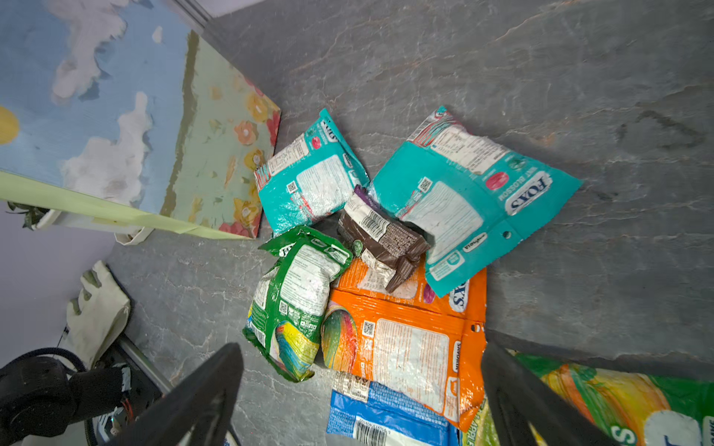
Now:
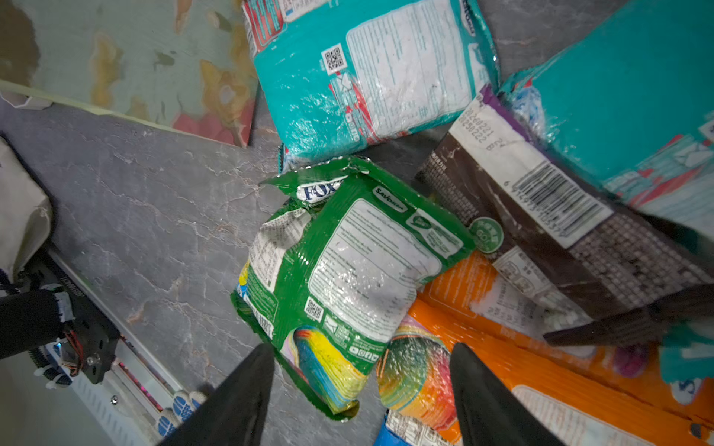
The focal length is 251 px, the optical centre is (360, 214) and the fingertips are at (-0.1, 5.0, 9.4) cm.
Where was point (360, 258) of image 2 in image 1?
[302, 271]
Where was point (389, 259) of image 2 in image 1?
[314, 267]
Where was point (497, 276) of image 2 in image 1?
[368, 268]
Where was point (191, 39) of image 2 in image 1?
[230, 190]
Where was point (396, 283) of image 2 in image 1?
[317, 277]
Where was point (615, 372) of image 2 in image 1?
[424, 302]
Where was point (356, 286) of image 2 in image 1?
[301, 285]
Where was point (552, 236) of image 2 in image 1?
[373, 238]
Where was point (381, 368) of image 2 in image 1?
[322, 339]
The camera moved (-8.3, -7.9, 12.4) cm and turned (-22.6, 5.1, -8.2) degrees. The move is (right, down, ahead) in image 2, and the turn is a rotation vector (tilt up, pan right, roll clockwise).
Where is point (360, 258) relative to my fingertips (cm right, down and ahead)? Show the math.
In image 1: (302, 271)
Lens distortion: small
Without the rotation = (302, 271) rotated by (22.6, -5.1, 8.2) degrees = (277, 160)
Disparity in y = 160 - 258 = -98 px
Pixels from centre = 160 - 214 = -54 px
Depth = (focal length * move down - pixels from centre * move ahead) / disparity = (251 * (-7.9) - (-54) * 12.4) / (-98) = (-1982.9 - (-669.6)) / (-98) = -1313.3 / (-98) = 13.4 cm
Right of the camera = (x - centre x) * depth / focal length = (360 - 360) * 13.4 / 251 = 0.0 cm
Down from the camera = (y - centre y) * depth / focal length = (258 - 214) * 13.4 / 251 = 2.3 cm
Offset = (right, down, depth) - fingertips = (0.0, 2.3, 13.4) - (-0.1, 5.0, 9.4) = (0.1, -2.7, 4.0) cm
Is that point where the fingertips would close? no
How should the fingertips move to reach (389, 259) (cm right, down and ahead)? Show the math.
In image 1: (314, 267)
Lens distortion: small
Without the rotation = (314, 267) rotated by (22.6, -5.1, 8.2) degrees = (290, 158)
Disparity in y = 158 - 259 = -101 px
Pixels from centre = 158 - 214 = -56 px
Depth = (focal length * move down - pixels from centre * move ahead) / disparity = (251 * (-7.9) - (-56) * 12.4) / (-101) = (-1982.9 - (-694.4)) / (-101) = -1288.5 / (-101) = 12.8 cm
Right of the camera ~ 1.5 cm
Down from the camera ~ 2.1 cm
Offset = (right, down, depth) - fingertips = (1.5, 2.1, 12.8) - (-0.1, 5.0, 9.4) = (1.6, -2.9, 3.4) cm
Is that point where the fingertips would close? no
